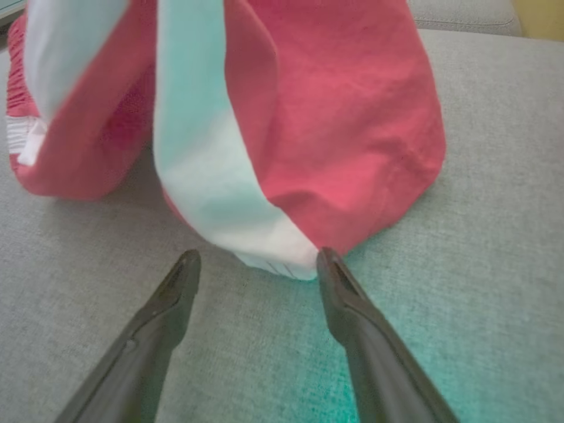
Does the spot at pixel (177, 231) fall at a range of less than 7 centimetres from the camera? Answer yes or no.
No.
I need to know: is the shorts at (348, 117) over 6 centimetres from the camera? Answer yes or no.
Yes.
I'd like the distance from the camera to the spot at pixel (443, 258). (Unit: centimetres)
12 centimetres.
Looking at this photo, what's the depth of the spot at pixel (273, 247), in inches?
4 inches.
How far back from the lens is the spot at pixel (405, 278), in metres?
0.12 metres.
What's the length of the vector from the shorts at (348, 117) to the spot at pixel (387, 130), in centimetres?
2 centimetres.
